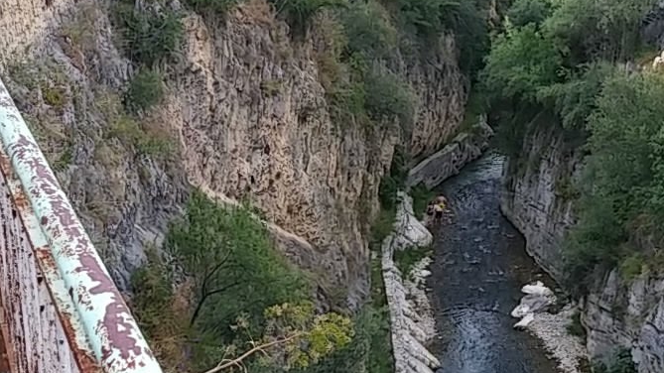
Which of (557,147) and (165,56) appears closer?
(165,56)

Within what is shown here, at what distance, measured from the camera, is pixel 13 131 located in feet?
11.0

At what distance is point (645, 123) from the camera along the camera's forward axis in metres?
27.4

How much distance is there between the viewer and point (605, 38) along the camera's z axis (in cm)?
3550

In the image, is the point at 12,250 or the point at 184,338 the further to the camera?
the point at 184,338

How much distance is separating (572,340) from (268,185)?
10.9 meters

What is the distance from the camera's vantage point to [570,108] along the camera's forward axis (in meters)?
33.9

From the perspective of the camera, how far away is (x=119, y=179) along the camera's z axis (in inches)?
632

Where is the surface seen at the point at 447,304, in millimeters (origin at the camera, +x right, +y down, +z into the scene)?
(3817, 3885, 31435)

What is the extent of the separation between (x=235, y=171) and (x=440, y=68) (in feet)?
84.1

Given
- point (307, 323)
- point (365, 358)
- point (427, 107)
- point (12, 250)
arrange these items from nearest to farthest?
point (12, 250)
point (307, 323)
point (365, 358)
point (427, 107)

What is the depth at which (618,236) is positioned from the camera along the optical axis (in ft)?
94.6

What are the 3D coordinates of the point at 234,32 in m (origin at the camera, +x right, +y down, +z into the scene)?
(-2.49, -3.95, 23.89)

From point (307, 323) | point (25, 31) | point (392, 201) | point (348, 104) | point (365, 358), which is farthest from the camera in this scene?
point (392, 201)

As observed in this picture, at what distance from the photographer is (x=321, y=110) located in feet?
94.9

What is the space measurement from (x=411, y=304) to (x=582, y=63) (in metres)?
12.6

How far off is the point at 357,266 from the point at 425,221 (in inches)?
428

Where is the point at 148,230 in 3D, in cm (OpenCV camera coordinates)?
(-332, 79, 1708)

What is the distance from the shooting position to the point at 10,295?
12.6 ft

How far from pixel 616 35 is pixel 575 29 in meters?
1.71

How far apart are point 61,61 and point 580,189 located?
68.2 feet

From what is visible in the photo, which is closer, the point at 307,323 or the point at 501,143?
the point at 307,323

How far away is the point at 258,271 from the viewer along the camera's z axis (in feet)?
59.7
